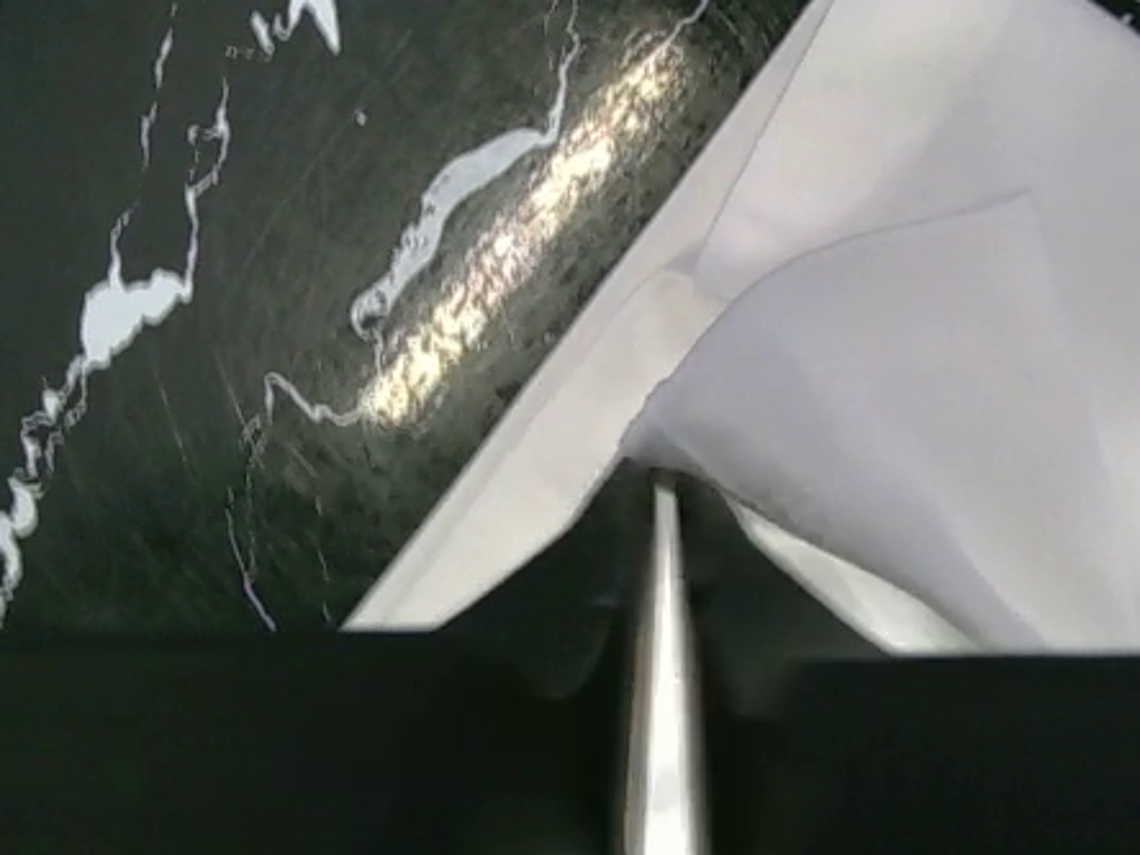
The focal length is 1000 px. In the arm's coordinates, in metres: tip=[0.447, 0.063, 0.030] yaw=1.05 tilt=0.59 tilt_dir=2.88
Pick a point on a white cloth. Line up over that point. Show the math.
White cloth: at (992, 304)
Spot straight below the gripper: (680, 452)
Offset right in the image ≈ 0.046 m
Offset up in the image ≈ 0.026 m
Image right, in the arm's axes = (cos(yaw), sin(yaw)) = (cos(1.05), sin(1.05)) = (0.498, 0.867)
Image up, in the arm's axes = (-sin(yaw), cos(yaw)) = (-0.867, 0.498)
Move = offset right · image right + offset up · image up = 0.046 · (0.498, 0.867) + 0.026 · (-0.867, 0.498) = (0.000, 0.053) m
Target = tip + move = (0.447, 0.063) + (0.000, 0.053) = (0.447, 0.116) m
Length of the move = √(0.000² + 0.053²) = 0.053 m
Lined up to begin with (within 0.02 m)? 0.053 ≥ 0.02, so no
